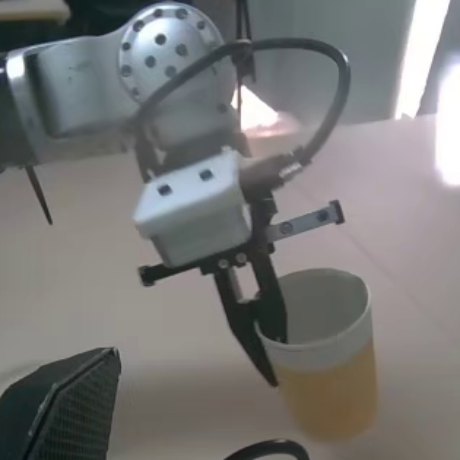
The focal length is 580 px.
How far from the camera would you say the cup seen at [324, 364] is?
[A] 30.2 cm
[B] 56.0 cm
A
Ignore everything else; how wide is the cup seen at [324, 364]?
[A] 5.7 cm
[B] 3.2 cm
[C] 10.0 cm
A
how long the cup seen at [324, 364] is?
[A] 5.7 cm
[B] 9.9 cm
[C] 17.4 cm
B
